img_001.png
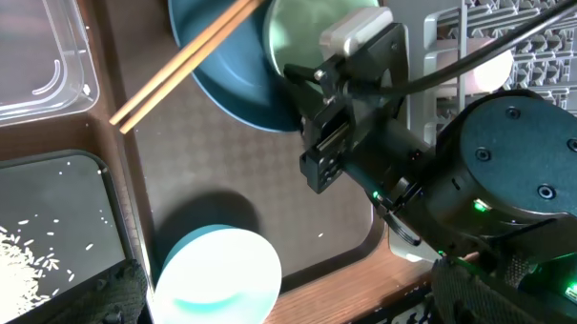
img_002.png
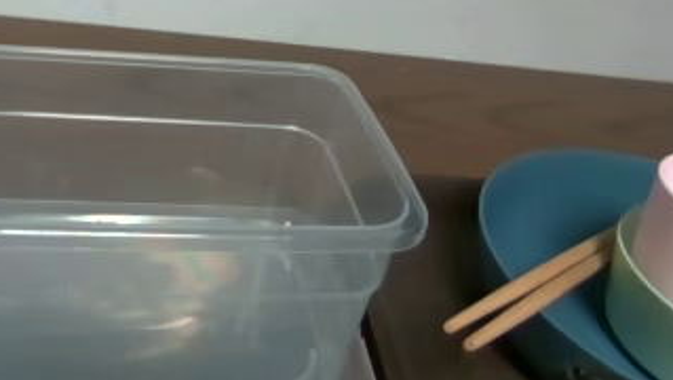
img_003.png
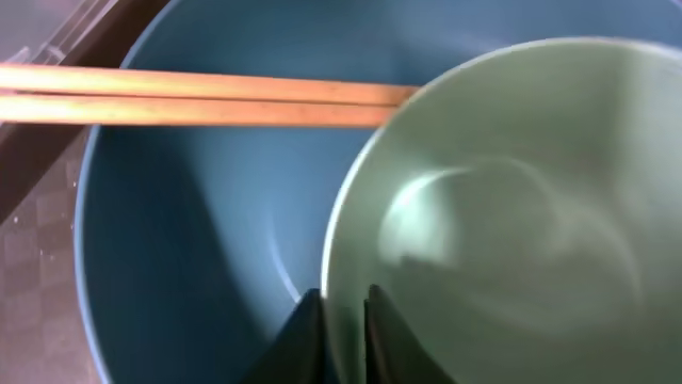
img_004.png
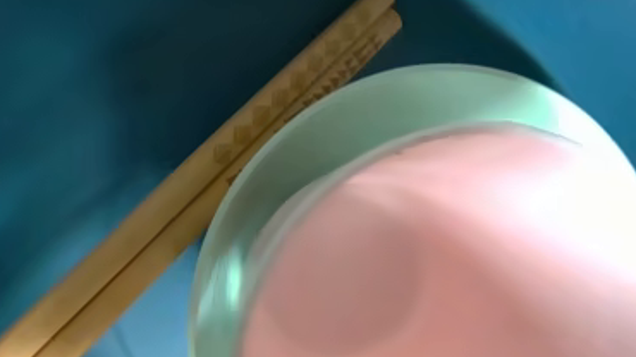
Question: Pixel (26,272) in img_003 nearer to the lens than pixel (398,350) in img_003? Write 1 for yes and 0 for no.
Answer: 0

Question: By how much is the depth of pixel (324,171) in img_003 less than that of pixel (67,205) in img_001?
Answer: 11.3 centimeters.

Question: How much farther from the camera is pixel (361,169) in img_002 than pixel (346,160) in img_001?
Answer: 6.2 centimeters.

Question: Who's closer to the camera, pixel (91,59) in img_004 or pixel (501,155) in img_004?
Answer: Pixel (501,155) in img_004.

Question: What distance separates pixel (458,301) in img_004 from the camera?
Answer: 14.3 centimeters.

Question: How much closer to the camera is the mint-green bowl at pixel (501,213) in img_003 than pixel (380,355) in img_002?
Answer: 20.2 centimeters.

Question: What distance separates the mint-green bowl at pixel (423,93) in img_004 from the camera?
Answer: 12.6 centimeters.

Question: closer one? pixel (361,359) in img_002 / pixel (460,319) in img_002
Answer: Pixel (460,319) in img_002.

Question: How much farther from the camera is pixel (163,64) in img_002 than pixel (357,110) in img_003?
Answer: 20.8 centimeters.

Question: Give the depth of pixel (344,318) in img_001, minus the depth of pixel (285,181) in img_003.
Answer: 29.5 centimeters.

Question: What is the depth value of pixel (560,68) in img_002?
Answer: 67.7 centimeters.

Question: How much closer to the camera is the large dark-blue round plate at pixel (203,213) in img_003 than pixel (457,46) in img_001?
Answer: 19.8 centimeters.

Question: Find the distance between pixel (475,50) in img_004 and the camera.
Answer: 16.6 centimeters.

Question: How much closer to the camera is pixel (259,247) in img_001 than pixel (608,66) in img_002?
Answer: 36.9 centimeters.

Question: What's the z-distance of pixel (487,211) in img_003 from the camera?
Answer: 12.6 centimeters.

